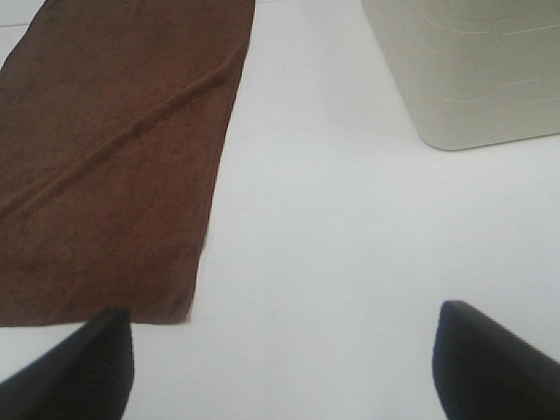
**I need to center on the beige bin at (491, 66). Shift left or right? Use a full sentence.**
To bring the tool in line with the beige bin, nudge it right.

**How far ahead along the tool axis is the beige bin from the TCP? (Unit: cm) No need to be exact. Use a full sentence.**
Depth-wise, along the approach, the beige bin lies in front of the fingers by 30 cm.

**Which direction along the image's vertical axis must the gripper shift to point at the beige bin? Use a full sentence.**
To face the beige bin head-on, the arm should shift in its camera frame up.

